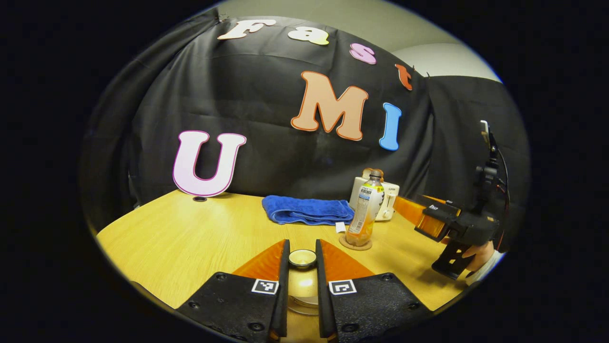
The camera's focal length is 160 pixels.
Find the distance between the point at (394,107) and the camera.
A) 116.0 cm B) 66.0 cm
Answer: B) 66.0 cm
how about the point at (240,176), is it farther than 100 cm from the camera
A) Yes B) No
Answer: B) No
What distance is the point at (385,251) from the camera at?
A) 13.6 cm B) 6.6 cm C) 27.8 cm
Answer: C) 27.8 cm
